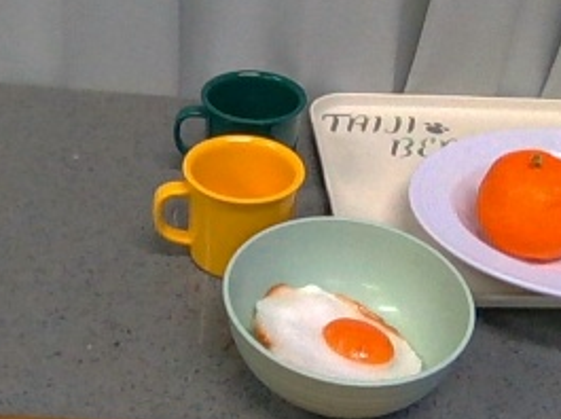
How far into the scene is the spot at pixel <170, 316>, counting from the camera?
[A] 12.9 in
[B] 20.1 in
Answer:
B
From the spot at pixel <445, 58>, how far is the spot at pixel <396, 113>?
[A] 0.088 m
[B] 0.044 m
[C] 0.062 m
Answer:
C
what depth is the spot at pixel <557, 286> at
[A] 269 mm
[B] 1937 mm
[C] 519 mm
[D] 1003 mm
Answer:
C
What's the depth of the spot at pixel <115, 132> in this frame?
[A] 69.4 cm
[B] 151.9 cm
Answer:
A
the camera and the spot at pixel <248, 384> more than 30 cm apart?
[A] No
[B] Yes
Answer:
B
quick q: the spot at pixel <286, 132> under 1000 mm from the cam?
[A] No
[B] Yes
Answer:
B
